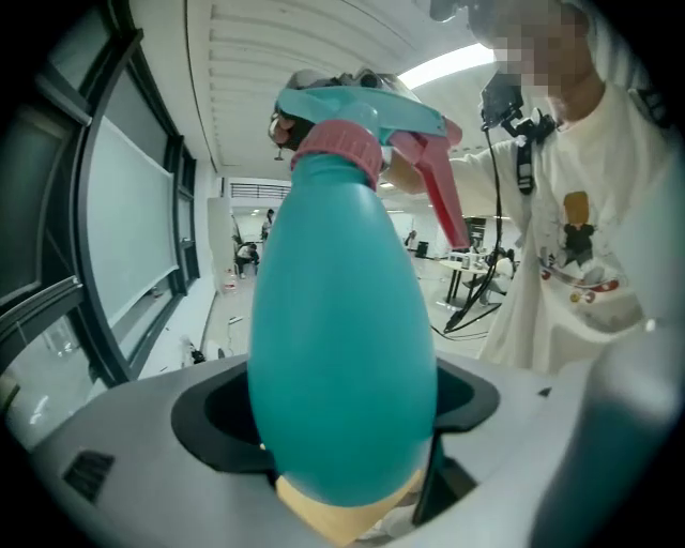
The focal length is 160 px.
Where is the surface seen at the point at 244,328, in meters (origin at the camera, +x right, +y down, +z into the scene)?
(-1.259, 0.707, 1.861)

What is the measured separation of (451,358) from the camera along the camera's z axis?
71 mm

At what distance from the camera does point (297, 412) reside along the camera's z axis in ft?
0.160

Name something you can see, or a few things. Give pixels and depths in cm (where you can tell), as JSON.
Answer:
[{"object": "pink collar", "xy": [337, 150]}, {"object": "pink trigger", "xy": [434, 193]}, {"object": "teal spray bottle", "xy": [344, 352], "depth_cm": 5.1}]

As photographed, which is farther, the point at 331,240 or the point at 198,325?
the point at 198,325

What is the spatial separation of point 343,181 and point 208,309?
2714 mm

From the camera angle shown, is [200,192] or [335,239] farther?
[200,192]

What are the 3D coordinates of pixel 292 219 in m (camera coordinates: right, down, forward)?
(-0.021, -0.023, 0.066)

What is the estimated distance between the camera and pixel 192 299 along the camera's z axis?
1792mm

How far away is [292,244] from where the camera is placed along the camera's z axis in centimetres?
6.3

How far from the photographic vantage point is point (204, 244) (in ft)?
7.978

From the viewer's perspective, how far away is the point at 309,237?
0.204 ft

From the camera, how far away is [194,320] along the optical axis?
1476 mm

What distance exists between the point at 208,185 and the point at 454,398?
12.509ft

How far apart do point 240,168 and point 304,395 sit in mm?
4591

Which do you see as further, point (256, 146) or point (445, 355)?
point (256, 146)

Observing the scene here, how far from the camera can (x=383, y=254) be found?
0.064 metres

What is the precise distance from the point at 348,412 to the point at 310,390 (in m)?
0.016
